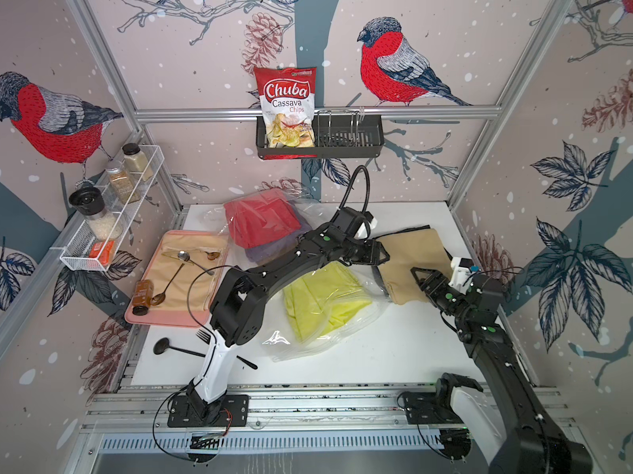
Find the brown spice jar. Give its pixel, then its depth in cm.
(122, 183), 75.9 cm
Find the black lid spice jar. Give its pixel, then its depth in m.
(88, 202), 0.648 m
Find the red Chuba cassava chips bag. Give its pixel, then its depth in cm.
(287, 94), 83.3 cm
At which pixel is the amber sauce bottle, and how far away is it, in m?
(144, 289), 0.932 m
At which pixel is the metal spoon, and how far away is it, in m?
(183, 255), 1.046 m
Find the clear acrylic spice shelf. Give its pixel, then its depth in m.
(97, 236), 0.704 m
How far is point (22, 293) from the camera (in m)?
0.568
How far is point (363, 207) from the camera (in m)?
0.791
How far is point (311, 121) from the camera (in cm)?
87.1
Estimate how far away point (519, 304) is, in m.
0.909
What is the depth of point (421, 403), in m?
0.747
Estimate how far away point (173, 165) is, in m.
1.127
